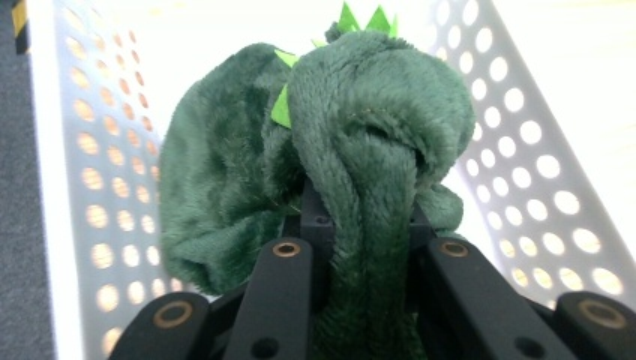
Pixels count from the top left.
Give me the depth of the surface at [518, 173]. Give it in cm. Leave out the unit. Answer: 13.3
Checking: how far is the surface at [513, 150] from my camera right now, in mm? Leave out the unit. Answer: 132
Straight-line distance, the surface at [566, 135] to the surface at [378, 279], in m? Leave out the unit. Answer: 0.084
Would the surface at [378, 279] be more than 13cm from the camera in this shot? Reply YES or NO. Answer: NO
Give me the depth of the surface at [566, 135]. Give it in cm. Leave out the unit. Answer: 10.8
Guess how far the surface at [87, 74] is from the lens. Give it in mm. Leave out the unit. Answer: 132
